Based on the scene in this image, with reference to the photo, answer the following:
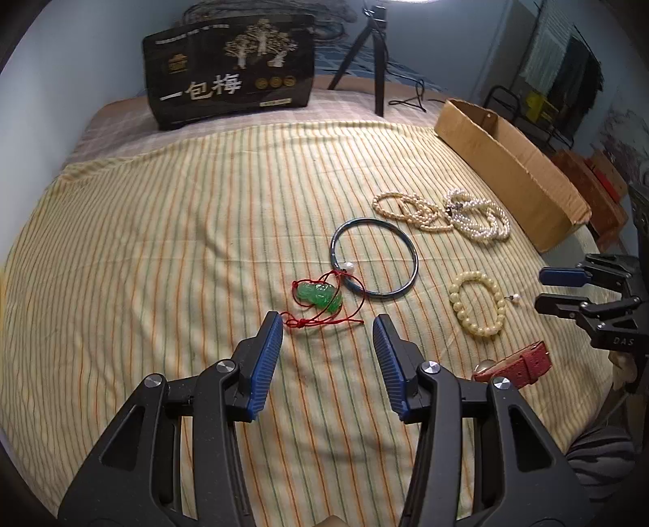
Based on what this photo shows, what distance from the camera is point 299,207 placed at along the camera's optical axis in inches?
8.02

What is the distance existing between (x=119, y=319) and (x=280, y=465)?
0.457ft

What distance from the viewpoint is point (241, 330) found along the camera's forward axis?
0.141m

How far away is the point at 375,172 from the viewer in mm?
246

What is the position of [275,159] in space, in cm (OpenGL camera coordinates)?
(-5.0, 9.8, -23.7)

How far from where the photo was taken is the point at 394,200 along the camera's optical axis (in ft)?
0.735

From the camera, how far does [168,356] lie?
12.3 cm

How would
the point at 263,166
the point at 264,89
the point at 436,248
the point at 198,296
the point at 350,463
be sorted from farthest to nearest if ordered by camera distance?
the point at 264,89 → the point at 263,166 → the point at 436,248 → the point at 198,296 → the point at 350,463

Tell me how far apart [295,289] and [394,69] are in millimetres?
985

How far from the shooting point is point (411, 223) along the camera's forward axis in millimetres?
212

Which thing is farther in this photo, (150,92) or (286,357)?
(150,92)

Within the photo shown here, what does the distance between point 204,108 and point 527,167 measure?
0.531 meters

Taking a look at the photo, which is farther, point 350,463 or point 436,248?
point 436,248

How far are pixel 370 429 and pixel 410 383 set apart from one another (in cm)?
7.8

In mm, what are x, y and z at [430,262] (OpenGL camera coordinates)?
(85, -5, -190)

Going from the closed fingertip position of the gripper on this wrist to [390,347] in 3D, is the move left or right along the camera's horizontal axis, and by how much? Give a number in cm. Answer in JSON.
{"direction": "right", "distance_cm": 2.5}

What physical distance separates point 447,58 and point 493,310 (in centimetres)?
211.3

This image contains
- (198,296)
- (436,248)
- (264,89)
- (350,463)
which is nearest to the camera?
(350,463)

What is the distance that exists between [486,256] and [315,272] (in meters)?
0.165

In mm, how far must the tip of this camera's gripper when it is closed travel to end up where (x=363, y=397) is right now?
54

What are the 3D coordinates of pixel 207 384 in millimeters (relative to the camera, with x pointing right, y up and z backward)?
(-38, -42, -67)

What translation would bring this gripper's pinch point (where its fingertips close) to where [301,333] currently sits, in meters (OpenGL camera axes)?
(-0.014, -0.012, -0.017)

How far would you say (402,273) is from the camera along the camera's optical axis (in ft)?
0.596

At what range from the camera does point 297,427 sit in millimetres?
115

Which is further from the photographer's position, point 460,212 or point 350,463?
point 460,212

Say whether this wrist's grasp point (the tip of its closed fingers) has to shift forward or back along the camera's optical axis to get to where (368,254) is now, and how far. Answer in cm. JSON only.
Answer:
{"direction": "forward", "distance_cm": 5.6}

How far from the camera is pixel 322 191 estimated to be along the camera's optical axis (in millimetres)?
220
